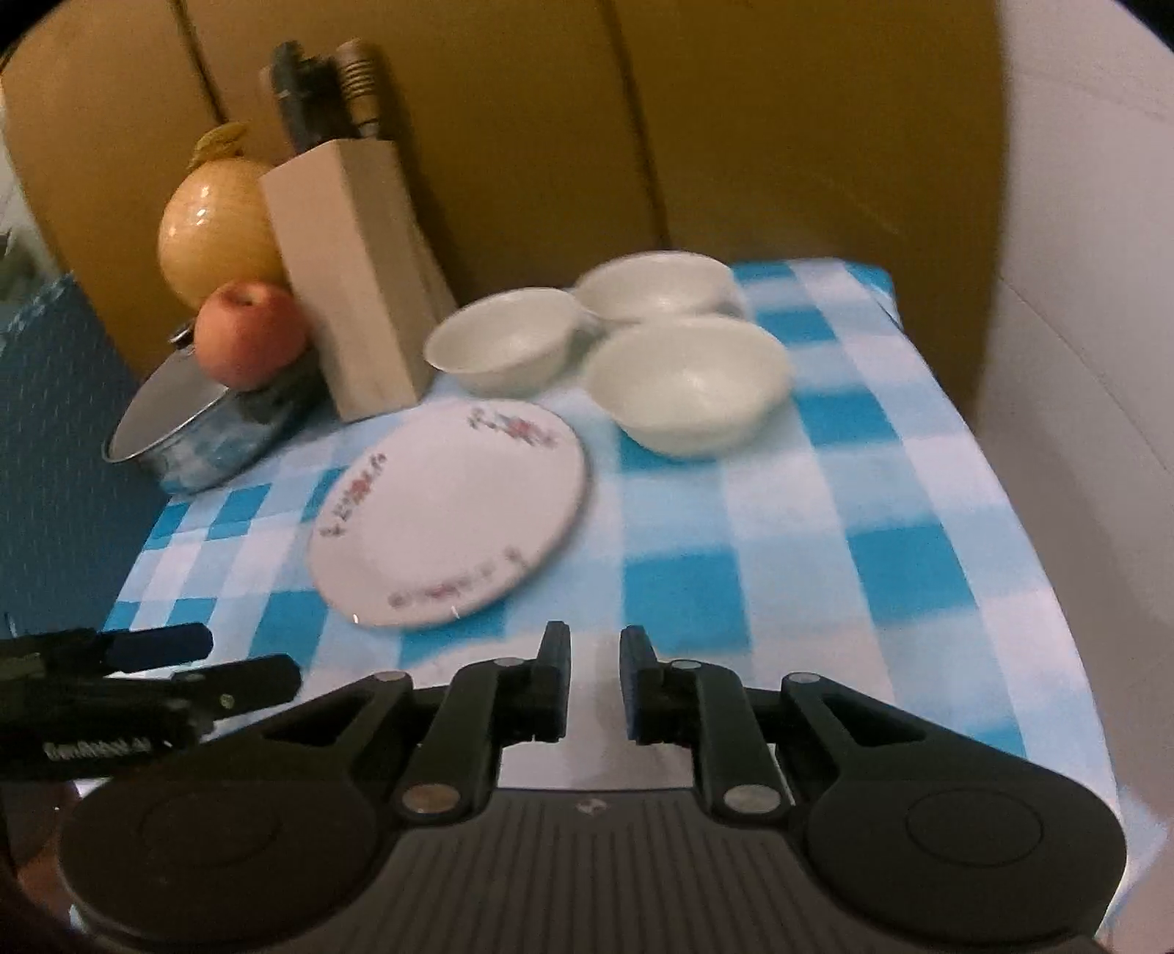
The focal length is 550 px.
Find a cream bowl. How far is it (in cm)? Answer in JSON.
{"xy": [690, 385], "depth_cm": 33.3}
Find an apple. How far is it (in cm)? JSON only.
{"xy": [250, 326], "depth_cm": 29.7}
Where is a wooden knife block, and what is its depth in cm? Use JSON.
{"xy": [373, 293], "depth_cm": 35.0}
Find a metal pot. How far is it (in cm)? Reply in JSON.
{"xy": [193, 432], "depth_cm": 34.2}
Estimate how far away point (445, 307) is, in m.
0.47
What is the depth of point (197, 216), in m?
0.30
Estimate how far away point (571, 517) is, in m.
0.27
